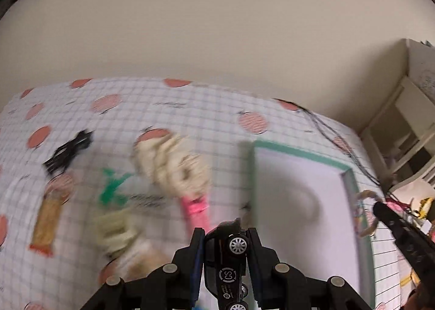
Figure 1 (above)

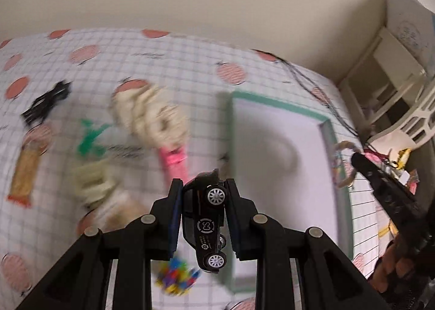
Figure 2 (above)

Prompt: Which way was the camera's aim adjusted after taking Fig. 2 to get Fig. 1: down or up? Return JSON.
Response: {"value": "up"}

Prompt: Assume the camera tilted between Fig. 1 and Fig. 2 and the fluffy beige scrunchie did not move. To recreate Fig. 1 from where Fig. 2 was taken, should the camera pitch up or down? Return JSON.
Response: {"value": "up"}

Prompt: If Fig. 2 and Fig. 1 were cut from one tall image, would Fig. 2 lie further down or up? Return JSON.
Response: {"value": "down"}

